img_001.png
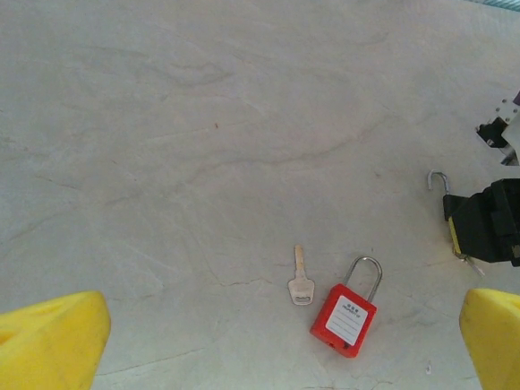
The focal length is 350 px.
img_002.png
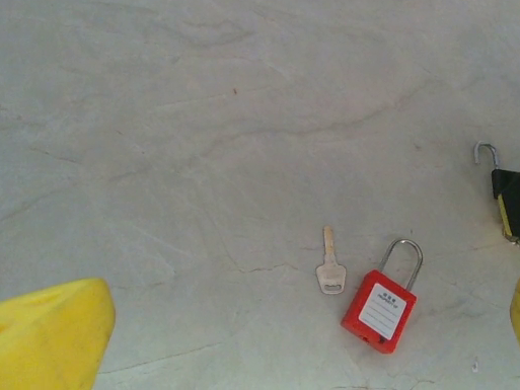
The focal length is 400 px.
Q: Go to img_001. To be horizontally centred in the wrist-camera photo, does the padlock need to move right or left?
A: left
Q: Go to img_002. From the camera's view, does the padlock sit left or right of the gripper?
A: right
